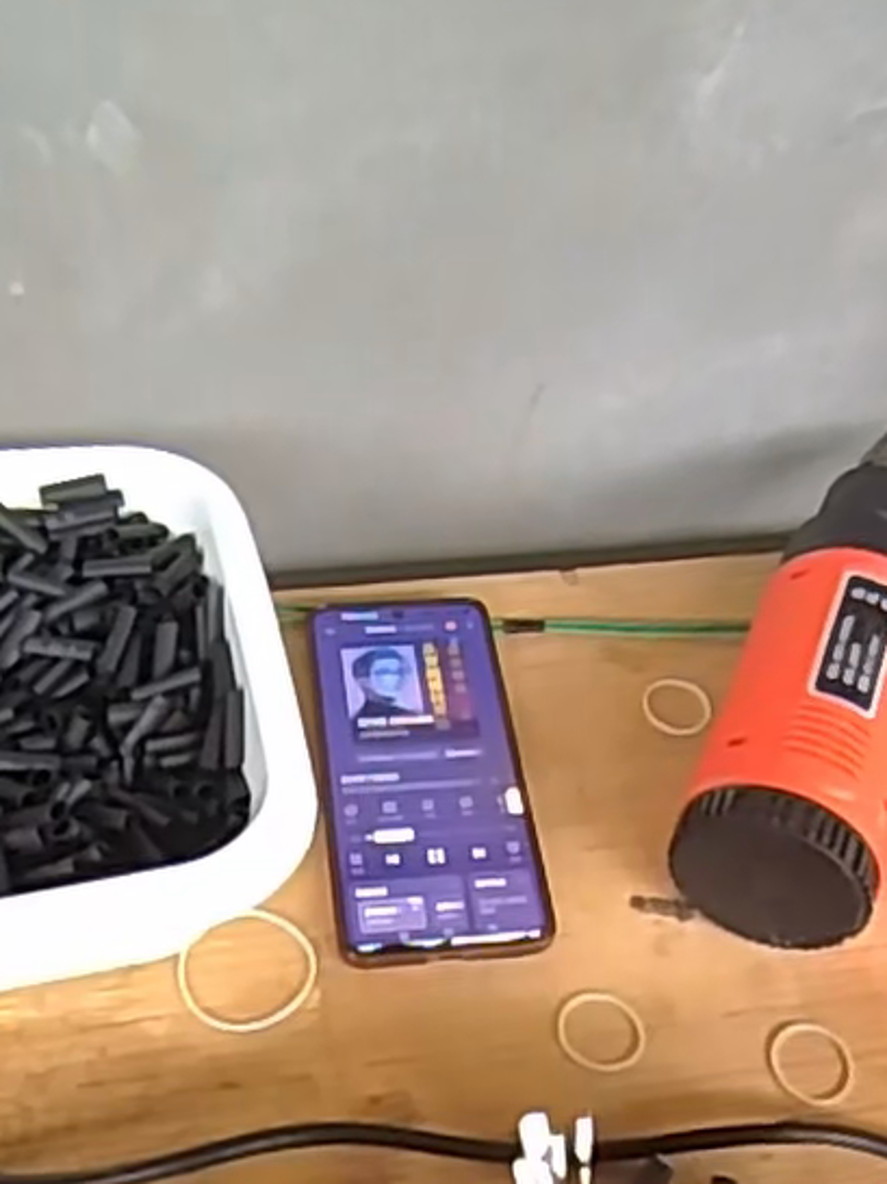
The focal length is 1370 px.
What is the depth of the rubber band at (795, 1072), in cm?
46.3
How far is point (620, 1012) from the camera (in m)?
0.459
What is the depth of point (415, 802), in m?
0.524
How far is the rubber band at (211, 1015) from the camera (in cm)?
46.8
